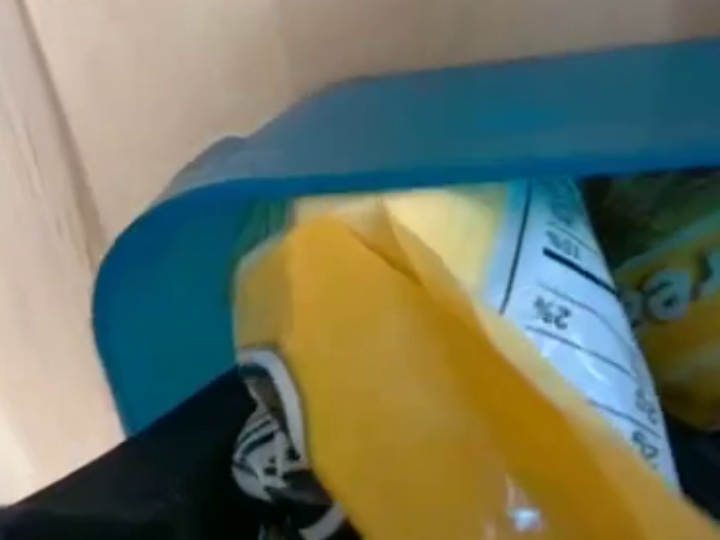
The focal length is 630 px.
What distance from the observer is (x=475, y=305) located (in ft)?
0.203

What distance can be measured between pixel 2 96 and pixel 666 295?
12.7cm

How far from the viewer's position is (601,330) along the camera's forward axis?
0.072 m

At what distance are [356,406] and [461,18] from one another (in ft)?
0.267

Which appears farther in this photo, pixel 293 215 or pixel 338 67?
pixel 338 67

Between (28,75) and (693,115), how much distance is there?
0.117 metres

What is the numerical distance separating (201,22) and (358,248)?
74 millimetres

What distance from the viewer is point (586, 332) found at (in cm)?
7.0

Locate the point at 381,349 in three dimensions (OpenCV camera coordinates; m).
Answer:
(0.002, 0.008, 0.062)

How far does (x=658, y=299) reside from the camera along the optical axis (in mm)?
93

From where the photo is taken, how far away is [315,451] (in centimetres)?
6.1

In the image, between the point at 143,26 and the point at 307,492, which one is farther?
the point at 143,26

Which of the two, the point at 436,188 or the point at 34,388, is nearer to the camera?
the point at 436,188

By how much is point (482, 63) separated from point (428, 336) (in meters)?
0.074

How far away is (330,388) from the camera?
6.2cm

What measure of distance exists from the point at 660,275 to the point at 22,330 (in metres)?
0.142

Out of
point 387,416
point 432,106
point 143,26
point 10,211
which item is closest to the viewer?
point 387,416

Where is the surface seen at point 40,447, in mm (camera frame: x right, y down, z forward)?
(-89, 49, 173)

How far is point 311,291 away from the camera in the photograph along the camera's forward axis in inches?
2.55

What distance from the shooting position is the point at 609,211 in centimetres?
10.7

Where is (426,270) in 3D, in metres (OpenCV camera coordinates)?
(0.007, 0.000, 0.064)

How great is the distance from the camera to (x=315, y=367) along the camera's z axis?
63 mm

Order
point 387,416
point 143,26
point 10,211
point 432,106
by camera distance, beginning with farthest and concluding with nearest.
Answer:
point 10,211
point 143,26
point 432,106
point 387,416
